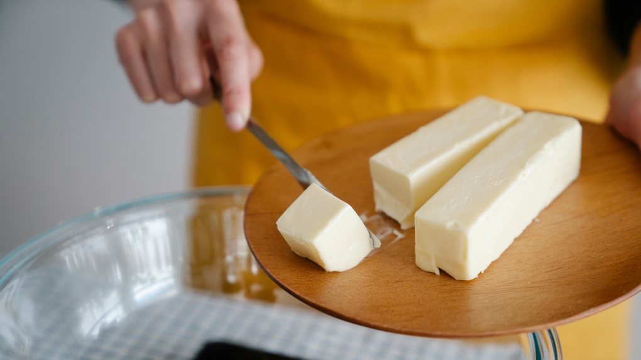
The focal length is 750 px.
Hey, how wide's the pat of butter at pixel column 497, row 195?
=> About 3.8 cm.
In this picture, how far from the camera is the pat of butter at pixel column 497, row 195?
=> About 32.7 cm.
